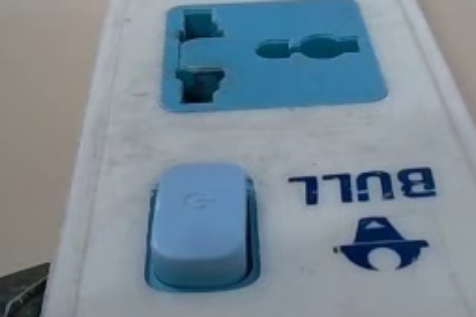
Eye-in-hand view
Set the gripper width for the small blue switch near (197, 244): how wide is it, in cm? 1.0 cm
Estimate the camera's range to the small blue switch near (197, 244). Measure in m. 0.076 m
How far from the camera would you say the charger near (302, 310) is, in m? 0.074 m
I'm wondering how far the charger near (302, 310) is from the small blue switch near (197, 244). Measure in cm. 1.2 cm
